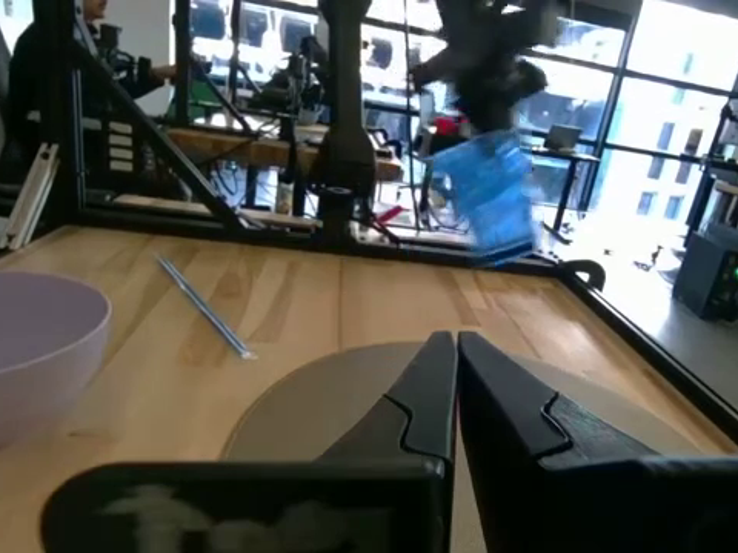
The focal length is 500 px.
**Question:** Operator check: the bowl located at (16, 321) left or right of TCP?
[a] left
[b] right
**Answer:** [a]

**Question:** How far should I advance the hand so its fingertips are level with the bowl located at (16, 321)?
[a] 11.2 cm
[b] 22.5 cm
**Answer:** [b]

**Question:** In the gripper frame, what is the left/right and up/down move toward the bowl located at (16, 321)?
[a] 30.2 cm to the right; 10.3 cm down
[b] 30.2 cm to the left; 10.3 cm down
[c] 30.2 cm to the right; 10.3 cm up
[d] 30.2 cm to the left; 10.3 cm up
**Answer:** [b]

